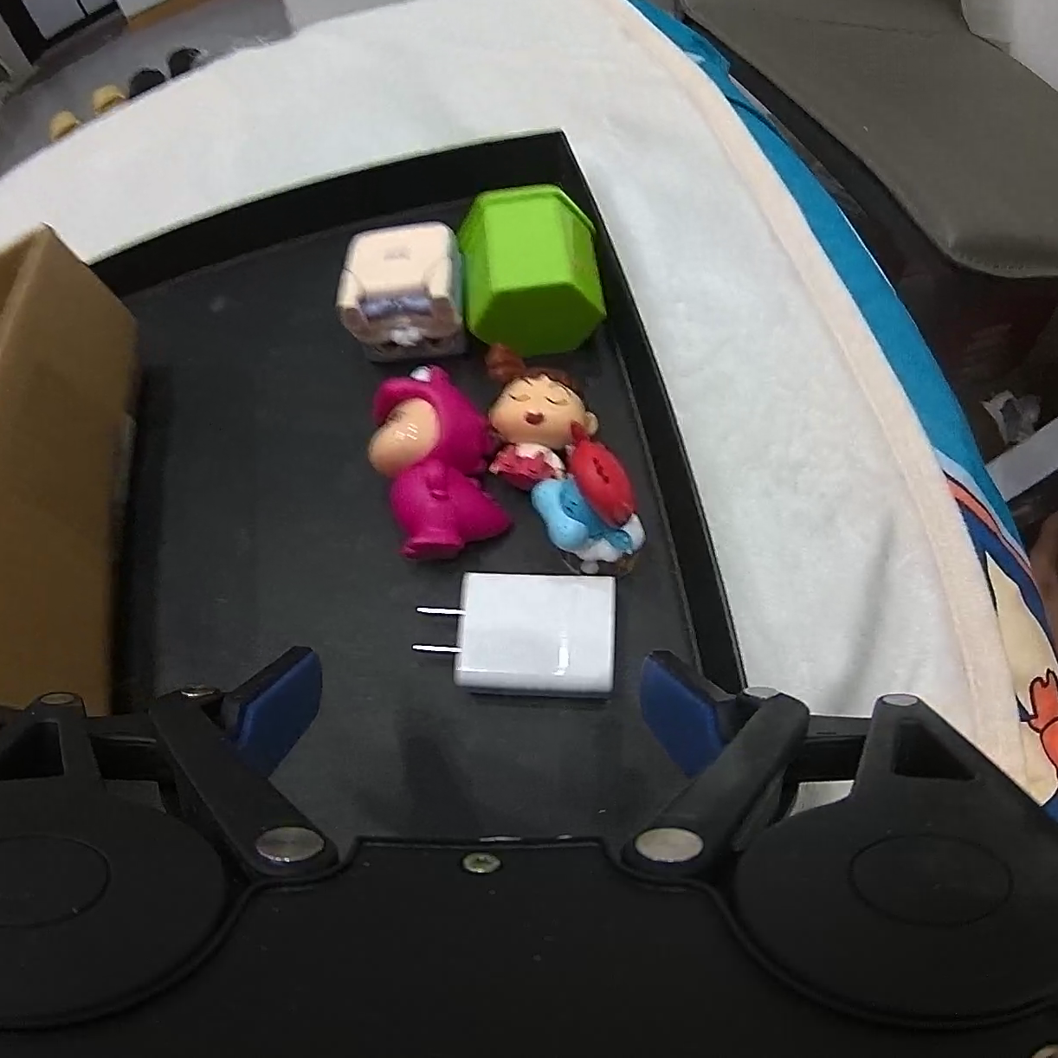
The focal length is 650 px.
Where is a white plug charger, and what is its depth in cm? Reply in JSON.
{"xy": [537, 635], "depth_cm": 17.9}
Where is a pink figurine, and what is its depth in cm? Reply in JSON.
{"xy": [431, 467], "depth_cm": 19.8}
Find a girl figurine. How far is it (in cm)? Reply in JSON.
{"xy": [537, 428], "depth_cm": 20.1}
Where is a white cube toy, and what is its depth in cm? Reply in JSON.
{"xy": [400, 291], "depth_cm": 21.6}
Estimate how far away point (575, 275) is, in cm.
20.9
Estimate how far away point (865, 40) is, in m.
0.382
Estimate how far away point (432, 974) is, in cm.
4.2
